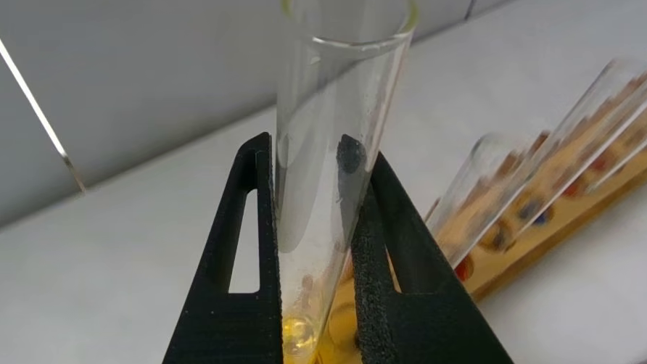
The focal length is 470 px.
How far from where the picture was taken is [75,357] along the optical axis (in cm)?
27.9

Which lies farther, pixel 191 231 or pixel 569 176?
pixel 191 231

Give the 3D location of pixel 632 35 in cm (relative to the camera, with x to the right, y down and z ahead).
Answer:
(30.7, -14.8, 50.2)

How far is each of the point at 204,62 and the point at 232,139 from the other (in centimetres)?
7.2

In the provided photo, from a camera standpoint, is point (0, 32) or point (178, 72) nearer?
point (0, 32)

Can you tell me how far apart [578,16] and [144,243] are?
487 millimetres

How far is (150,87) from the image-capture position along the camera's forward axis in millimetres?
325

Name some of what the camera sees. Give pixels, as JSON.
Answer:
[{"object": "tube", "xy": [329, 125]}]

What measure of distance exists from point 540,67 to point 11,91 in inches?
17.55

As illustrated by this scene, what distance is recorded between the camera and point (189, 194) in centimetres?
35.2

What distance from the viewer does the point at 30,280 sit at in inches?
11.91

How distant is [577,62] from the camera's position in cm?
47.2

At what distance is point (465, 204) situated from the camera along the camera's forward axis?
0.851ft

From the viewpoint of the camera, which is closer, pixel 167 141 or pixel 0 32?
pixel 0 32

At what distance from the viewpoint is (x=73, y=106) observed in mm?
297

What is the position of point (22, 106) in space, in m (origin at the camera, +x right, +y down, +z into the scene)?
(-0.192, -0.048, 0.274)

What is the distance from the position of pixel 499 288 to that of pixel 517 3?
0.338 meters

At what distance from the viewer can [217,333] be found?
74 mm
